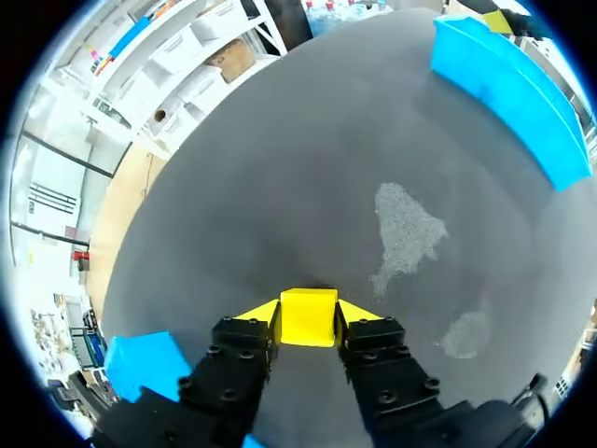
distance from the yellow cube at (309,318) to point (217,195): 13 cm
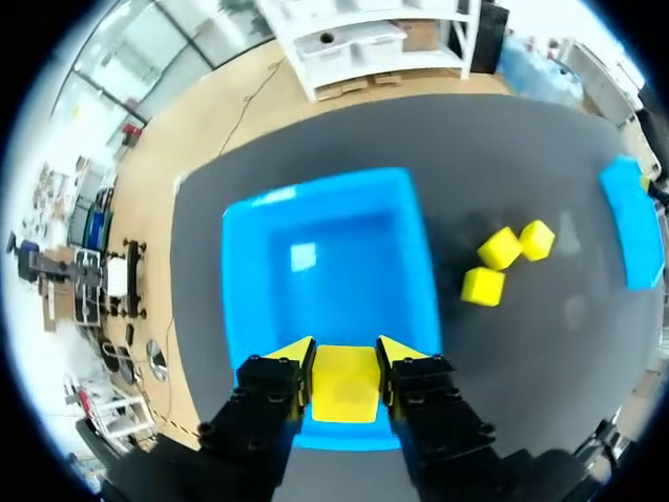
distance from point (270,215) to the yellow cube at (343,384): 17 cm
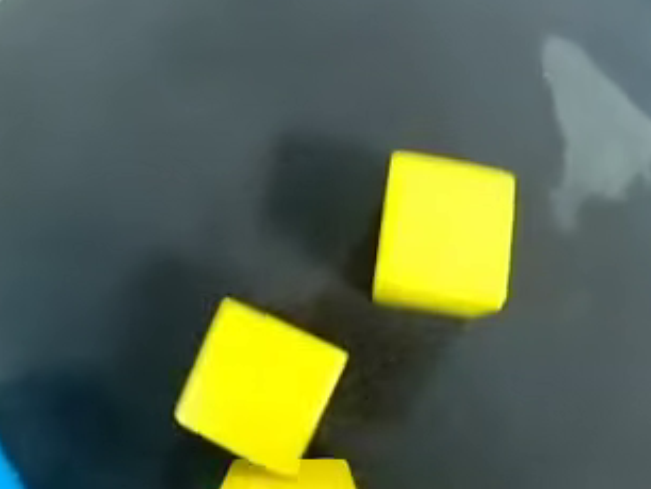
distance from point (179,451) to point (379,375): 6 cm
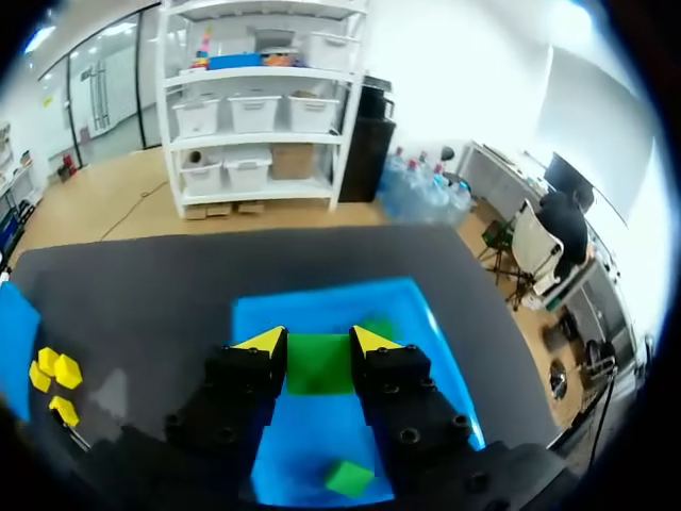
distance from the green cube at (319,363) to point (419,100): 202 cm
